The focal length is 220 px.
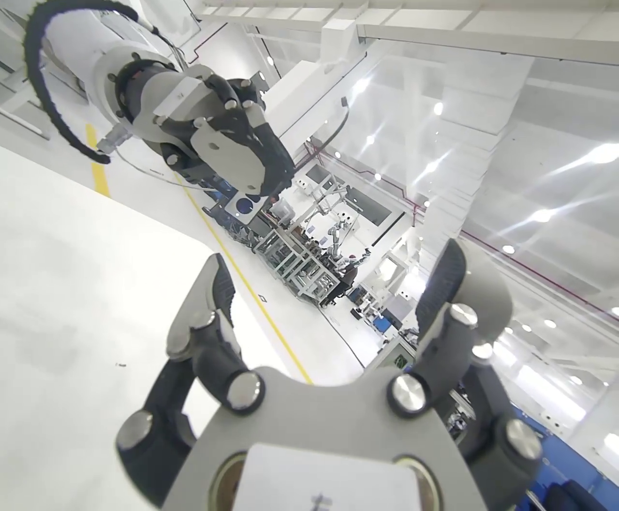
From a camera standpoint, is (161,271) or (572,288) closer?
(161,271)

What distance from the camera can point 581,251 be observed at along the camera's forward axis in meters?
3.65

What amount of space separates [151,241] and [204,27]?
755.3cm

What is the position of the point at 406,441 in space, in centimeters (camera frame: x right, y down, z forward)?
(1.8, 4.7, 5.0)

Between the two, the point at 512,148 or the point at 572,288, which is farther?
the point at 572,288

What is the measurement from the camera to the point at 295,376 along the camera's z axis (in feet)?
6.50

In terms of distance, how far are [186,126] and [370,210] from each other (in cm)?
664.9

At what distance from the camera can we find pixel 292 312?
330.0 cm

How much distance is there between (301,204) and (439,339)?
5.45 meters

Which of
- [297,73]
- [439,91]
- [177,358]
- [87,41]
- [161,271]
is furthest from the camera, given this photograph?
[297,73]

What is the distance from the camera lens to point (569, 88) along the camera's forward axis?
252.5cm

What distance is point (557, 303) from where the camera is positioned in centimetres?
450.8

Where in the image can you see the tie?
(345, 120)

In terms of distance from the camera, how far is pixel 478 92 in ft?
9.68

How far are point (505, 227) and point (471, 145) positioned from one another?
2095 millimetres

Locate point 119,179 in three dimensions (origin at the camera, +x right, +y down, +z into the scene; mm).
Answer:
(-2208, -630, 2283)

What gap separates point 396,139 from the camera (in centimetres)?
478.0

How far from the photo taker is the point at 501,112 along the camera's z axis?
2895 mm
